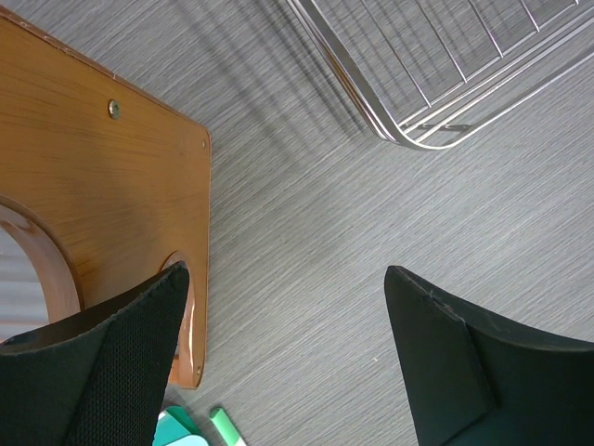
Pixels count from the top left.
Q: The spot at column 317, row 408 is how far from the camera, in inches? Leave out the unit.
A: 11.9
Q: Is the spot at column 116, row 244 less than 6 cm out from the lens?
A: no
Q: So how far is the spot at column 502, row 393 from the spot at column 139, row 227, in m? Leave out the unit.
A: 0.131
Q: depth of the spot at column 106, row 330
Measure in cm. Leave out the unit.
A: 8.3
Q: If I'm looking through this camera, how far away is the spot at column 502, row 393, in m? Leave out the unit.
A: 0.069
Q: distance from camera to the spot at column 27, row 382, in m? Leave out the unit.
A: 0.058
